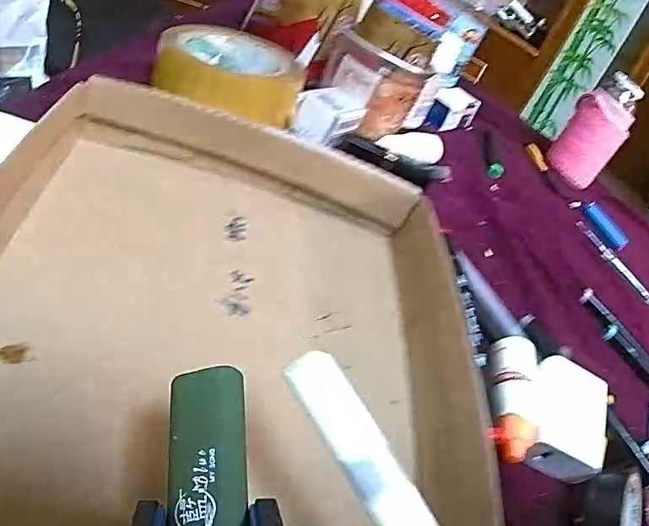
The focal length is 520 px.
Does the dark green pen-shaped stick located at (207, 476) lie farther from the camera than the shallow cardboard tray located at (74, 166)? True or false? False.
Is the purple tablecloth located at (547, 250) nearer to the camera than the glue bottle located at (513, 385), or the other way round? In the depth comparison of the glue bottle located at (513, 385) and the purple tablecloth located at (547, 250), the closer one is the glue bottle.
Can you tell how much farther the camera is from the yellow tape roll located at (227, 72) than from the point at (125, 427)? How much farther the yellow tape roll located at (227, 72) is than the point at (125, 427) from the camera: 16.0 centimetres.
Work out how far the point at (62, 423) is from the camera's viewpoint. Along the camera's viewing axis, the point at (62, 423) is 15.0 centimetres out.
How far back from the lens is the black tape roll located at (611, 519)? The camera depth at the black tape roll located at (611, 519) is 21.0 centimetres.
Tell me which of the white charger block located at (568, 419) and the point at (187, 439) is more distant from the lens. Out of the white charger block located at (568, 419) and the point at (187, 439), the one further from the camera is the white charger block located at (568, 419).
